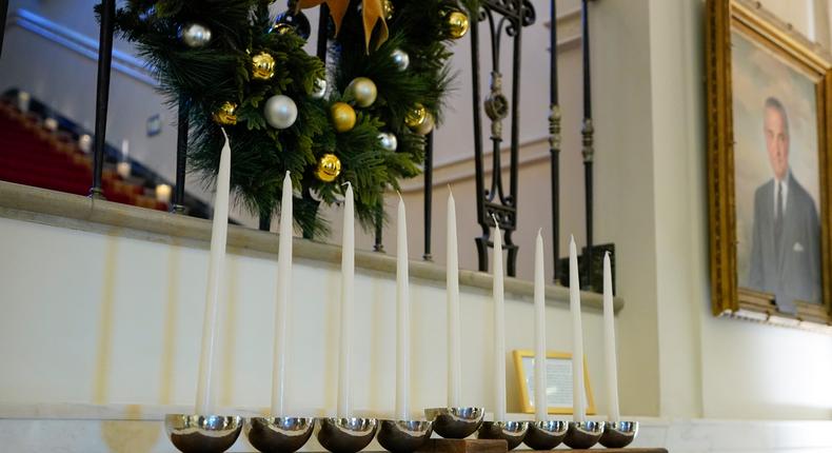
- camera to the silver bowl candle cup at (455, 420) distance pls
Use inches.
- 76.1in
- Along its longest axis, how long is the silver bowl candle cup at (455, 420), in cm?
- 7.9cm
